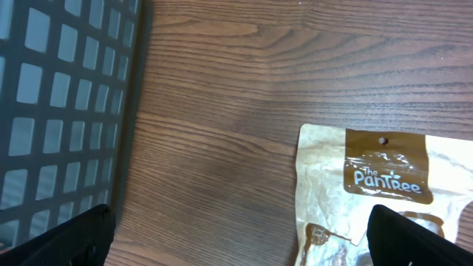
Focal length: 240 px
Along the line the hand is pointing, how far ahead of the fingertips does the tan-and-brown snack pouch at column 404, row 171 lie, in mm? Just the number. 106
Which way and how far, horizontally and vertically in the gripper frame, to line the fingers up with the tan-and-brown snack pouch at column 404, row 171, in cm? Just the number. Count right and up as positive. (+15.0, -5.1)
